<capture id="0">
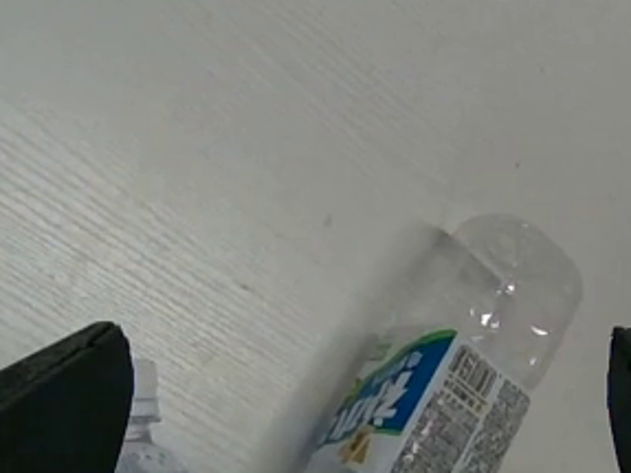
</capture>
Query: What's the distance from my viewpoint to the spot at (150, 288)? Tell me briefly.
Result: About 14.2 in from the camera.
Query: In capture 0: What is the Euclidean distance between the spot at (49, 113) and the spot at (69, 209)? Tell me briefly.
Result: approx 1.5 in
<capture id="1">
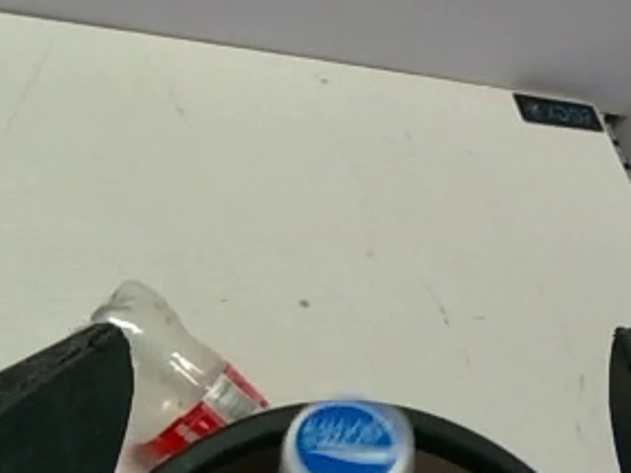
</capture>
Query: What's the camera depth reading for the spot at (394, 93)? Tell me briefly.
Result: 28.6 in from the camera.
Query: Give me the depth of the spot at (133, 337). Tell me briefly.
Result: Around 17.4 in.
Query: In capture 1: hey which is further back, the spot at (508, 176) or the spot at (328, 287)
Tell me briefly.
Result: Probably the spot at (508, 176).
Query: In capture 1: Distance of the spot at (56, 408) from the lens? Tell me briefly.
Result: It's roughly 4.8 in from the lens.
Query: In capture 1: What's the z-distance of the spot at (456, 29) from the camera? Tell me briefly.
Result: The spot at (456, 29) sits about 28.1 in away.
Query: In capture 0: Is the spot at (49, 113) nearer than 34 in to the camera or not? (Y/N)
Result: Y
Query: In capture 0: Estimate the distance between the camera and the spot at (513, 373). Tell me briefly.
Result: Depth: 14.2 in.
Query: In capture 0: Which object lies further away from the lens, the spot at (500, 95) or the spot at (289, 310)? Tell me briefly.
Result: The spot at (500, 95), I'd say.
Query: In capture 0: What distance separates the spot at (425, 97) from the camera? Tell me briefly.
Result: It's roughly 17.2 in from the lens.
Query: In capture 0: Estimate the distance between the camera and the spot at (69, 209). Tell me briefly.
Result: Roughly 13.8 in.
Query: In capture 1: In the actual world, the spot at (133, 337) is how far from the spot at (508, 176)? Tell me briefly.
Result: 16.0 in
